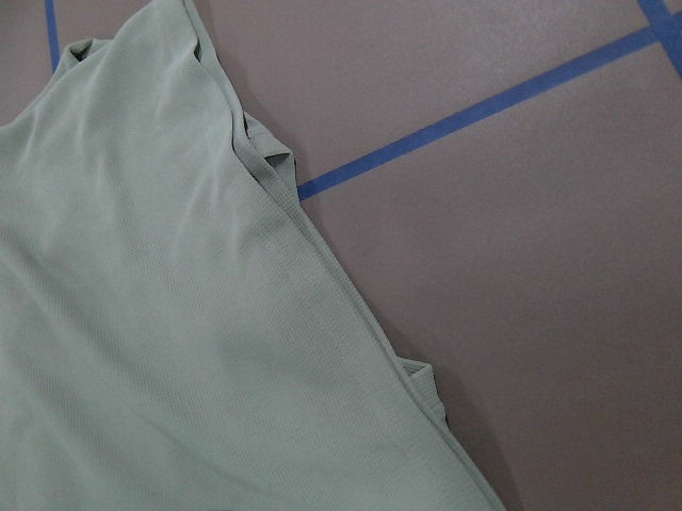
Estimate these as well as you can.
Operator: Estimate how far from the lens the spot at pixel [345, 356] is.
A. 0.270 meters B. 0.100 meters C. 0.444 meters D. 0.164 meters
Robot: A
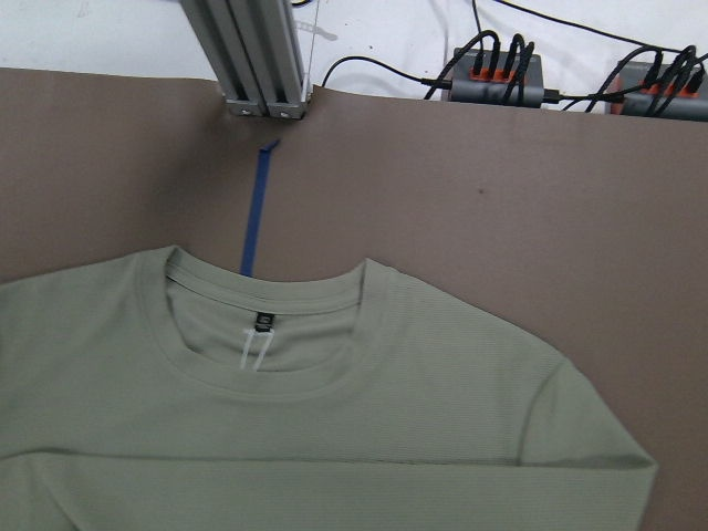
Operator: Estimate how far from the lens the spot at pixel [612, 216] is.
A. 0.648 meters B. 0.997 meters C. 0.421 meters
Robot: C
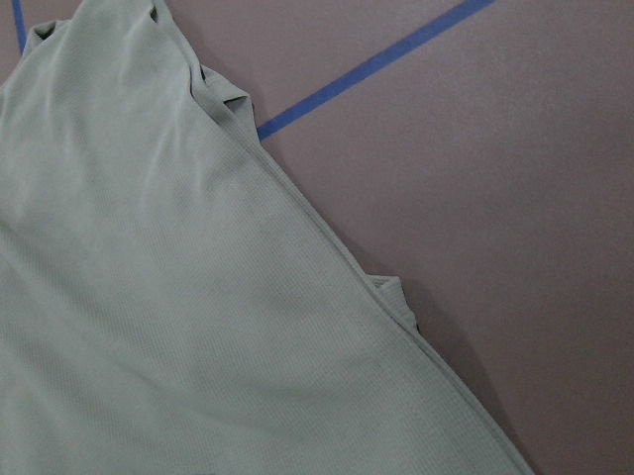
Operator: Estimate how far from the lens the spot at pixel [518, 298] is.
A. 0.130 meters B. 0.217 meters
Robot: B
